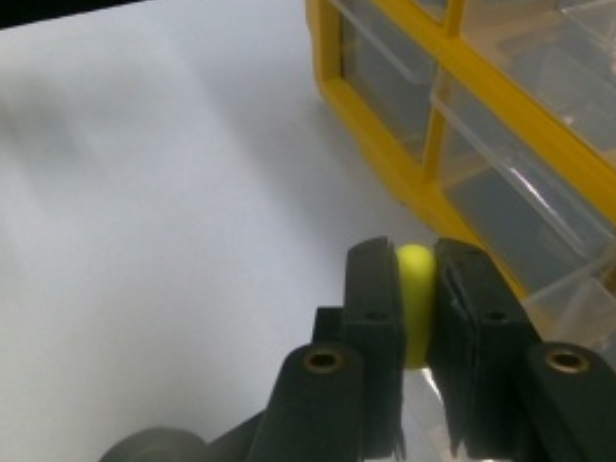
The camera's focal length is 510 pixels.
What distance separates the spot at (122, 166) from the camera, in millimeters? 362 mm
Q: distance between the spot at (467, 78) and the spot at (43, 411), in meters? 0.254 m
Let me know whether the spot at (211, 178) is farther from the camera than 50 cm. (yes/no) No
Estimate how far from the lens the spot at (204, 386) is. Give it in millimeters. 258 mm
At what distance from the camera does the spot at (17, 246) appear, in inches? 12.8 in
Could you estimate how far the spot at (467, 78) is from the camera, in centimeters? 21.8 cm
